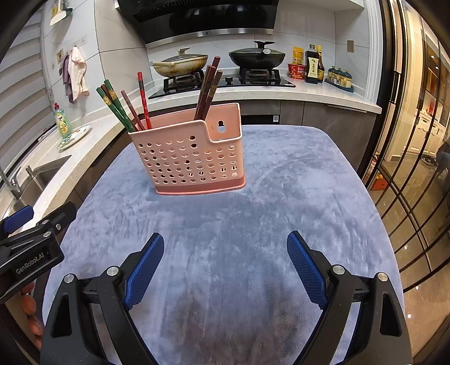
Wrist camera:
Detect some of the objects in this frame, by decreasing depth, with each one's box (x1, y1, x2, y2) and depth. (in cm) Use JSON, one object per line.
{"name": "black gas stove", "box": [148, 68, 295, 99], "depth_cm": 84.6}
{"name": "dark soy sauce bottle", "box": [304, 44, 319, 84], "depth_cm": 72.6}
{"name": "black wok with lid", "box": [229, 41, 285, 69], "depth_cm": 68.1}
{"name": "pink plastic basket", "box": [129, 103, 246, 195], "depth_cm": 27.2}
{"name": "green chopstick", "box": [96, 87, 135, 133], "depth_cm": 24.0}
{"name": "green chopstick", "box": [104, 79, 129, 119], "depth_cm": 20.9}
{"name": "brown wooden chopstick", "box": [194, 65, 217, 120], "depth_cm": 19.0}
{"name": "brown wooden chopstick", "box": [201, 70, 223, 120], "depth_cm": 18.0}

